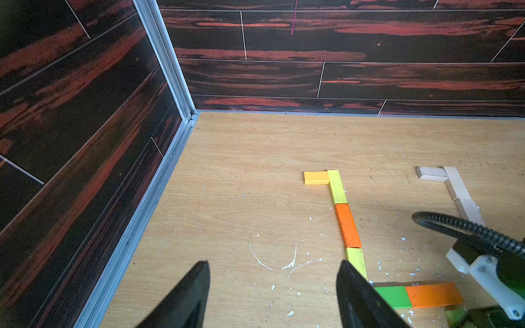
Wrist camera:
Relative to my fingers, the pale green block at (336, 183) is on my right.
The separation between the fingertips and the orange block at (347, 224) measures 33.4 cm.
From the viewpoint of this photo, the pale green block at (336, 183) is 43.9 cm away.
